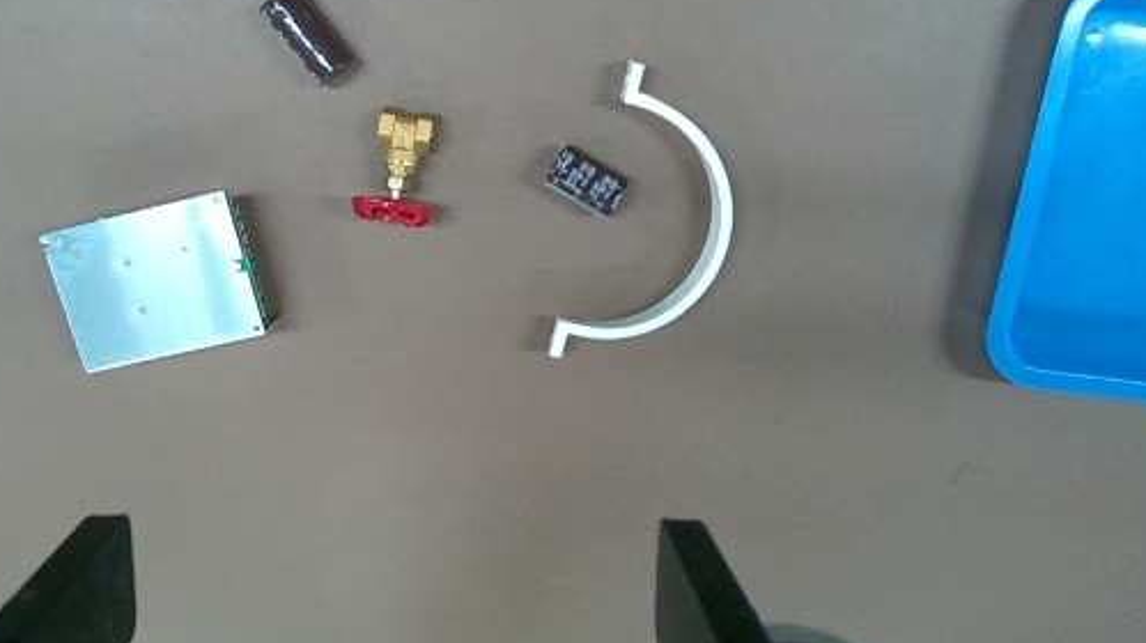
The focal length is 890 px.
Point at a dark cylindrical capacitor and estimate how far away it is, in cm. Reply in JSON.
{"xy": [292, 14], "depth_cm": 55.7}
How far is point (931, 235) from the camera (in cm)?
58.5
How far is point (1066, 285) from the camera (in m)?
0.584
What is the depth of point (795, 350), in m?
0.605
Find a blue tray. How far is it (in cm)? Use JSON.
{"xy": [1082, 320], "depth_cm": 58.7}
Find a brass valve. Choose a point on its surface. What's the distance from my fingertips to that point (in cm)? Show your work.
Where the fingertips would meet: at (394, 569), depth ≈ 16.4 cm
Brass valve: at (405, 132), depth ≈ 56.8 cm
Ahead = object depth − fingertip depth = 56.8 − 16.4 = 40.4 cm
Right of the fingertips ≈ -1.8 cm
Down from the fingertips ≈ -12.6 cm
Total distance = √(ahead² + right² + down²) = √(40.4² + (-1.8)² + (-12.6)²) = 42.4 cm
